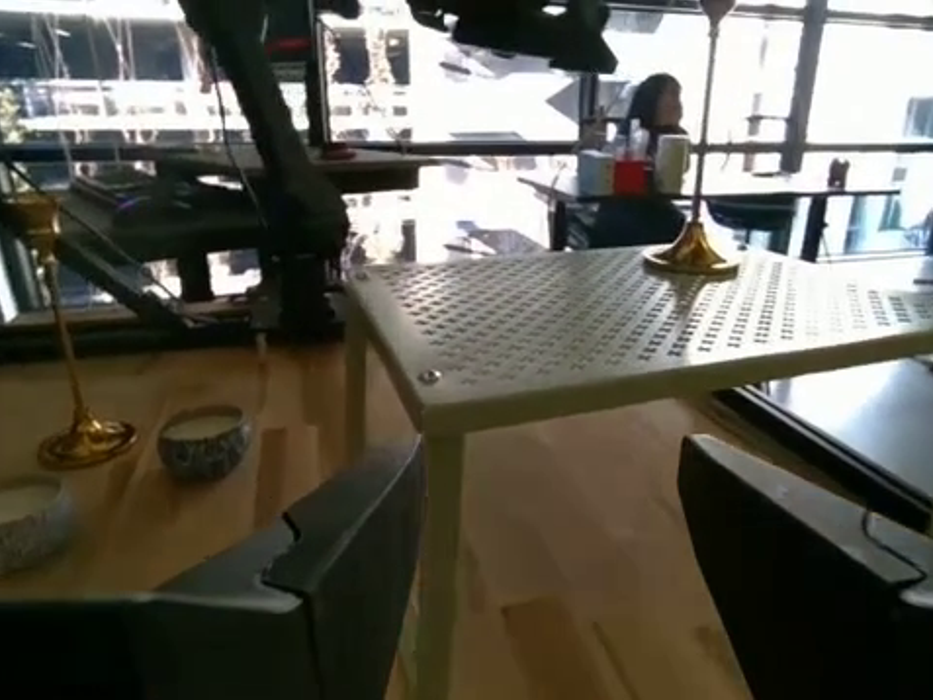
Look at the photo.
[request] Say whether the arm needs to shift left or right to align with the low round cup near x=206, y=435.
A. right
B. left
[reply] B
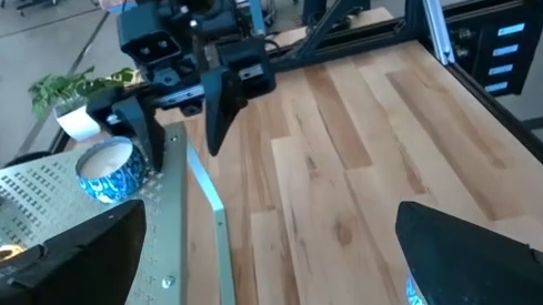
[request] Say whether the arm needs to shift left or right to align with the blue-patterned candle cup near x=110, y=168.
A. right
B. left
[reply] B
